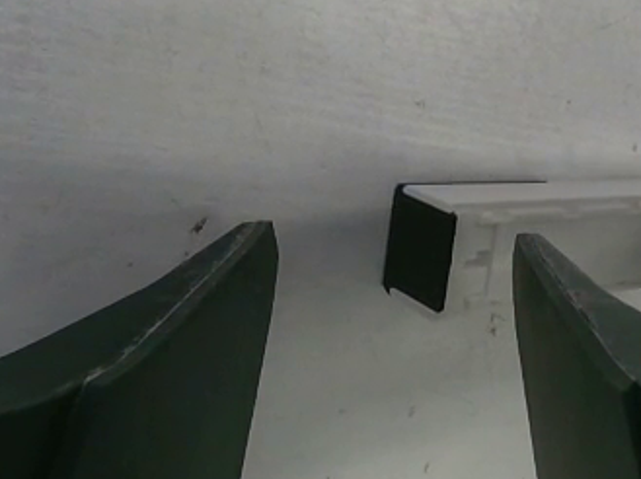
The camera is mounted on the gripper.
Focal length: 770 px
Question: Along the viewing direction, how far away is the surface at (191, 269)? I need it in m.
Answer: around 0.12 metres

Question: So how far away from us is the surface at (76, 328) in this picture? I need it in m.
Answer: around 0.10 metres

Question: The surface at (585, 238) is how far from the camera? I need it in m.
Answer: around 0.20 metres

